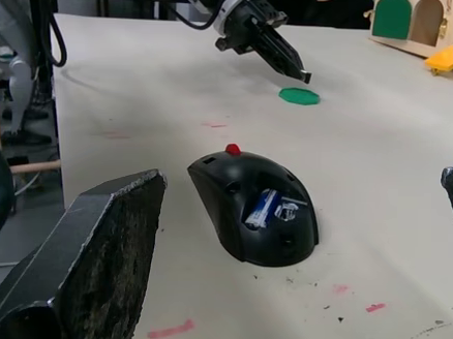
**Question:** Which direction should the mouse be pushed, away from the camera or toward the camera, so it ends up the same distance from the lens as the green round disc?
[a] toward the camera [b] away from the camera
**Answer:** [b] away from the camera

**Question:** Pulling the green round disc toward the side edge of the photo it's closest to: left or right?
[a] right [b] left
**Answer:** [a] right

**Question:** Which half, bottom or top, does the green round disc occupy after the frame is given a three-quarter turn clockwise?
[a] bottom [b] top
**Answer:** [b] top

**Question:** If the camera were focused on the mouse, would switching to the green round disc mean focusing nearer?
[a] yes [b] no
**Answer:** [b] no

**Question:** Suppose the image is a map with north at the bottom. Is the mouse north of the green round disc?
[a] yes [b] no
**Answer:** [a] yes

